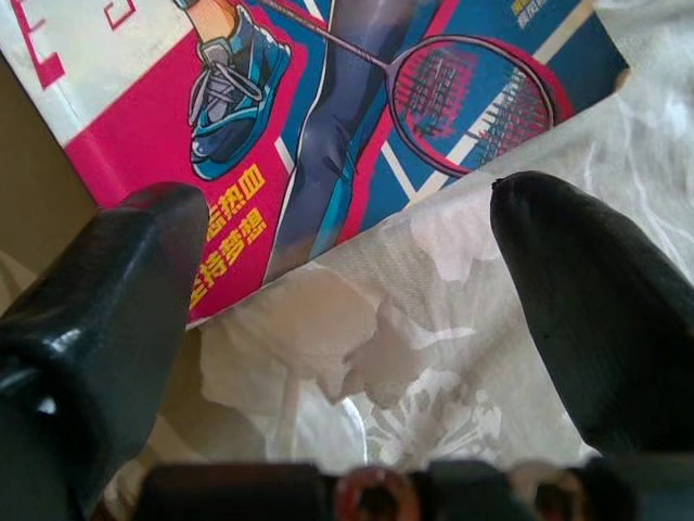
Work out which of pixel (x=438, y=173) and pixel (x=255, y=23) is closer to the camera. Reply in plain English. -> The closer one is pixel (x=255, y=23).
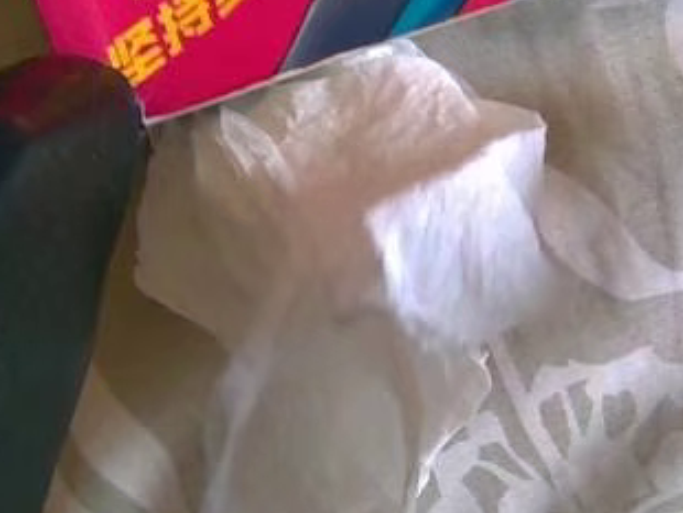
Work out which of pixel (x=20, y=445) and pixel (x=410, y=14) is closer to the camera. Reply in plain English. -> The closer one is pixel (x=20, y=445).
